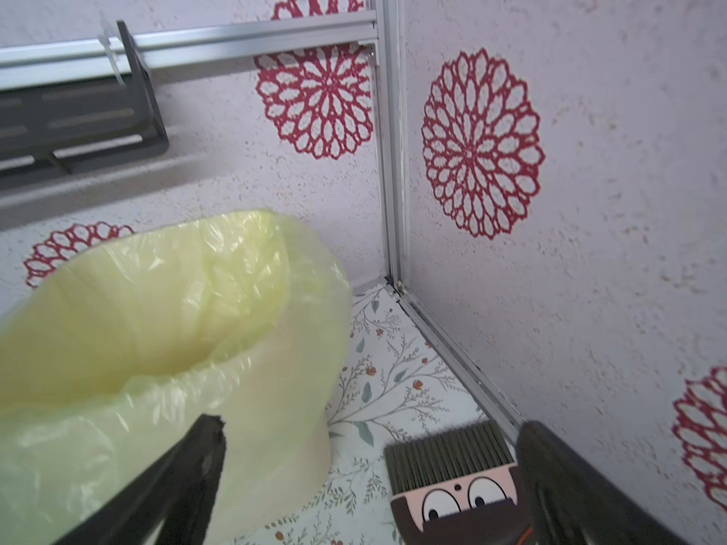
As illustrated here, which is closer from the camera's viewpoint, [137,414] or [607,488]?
[607,488]

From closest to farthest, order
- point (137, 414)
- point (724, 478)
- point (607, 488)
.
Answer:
point (607, 488) → point (137, 414) → point (724, 478)

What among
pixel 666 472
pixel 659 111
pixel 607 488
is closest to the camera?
pixel 607 488

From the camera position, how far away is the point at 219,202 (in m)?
0.472

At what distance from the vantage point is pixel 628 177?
22.8 centimetres

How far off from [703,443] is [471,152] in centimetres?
33.3

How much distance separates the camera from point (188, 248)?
0.338m

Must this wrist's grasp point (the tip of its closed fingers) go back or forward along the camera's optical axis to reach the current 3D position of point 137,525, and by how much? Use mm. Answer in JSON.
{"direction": "back", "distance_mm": 31}

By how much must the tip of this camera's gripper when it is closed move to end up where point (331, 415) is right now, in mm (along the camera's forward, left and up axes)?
(339, 47, -139)

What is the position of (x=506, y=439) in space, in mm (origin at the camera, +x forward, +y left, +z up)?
(384, -182, -198)

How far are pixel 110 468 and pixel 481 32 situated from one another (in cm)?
43.7

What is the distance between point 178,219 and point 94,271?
6.51 inches

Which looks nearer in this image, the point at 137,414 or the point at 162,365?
the point at 137,414

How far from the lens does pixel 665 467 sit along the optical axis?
278mm

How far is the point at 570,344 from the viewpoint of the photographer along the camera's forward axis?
33.2cm

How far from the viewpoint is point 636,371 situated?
10.79 inches

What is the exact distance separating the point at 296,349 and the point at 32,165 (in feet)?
0.974

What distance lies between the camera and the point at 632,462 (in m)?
0.309

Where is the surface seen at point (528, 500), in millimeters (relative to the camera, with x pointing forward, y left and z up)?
(90, -49, -63)

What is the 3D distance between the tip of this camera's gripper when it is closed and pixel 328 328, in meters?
0.145

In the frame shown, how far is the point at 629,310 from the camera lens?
0.857ft

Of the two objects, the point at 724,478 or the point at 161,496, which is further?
the point at 724,478

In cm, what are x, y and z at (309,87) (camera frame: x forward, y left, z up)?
(44.2, 7.8, 25.3)

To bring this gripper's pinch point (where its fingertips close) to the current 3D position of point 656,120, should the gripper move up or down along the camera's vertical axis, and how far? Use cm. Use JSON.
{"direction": "up", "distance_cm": 14.6}

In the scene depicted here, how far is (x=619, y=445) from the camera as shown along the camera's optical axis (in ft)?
1.039

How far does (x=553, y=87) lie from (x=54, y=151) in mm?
455

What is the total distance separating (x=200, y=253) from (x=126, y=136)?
0.128m
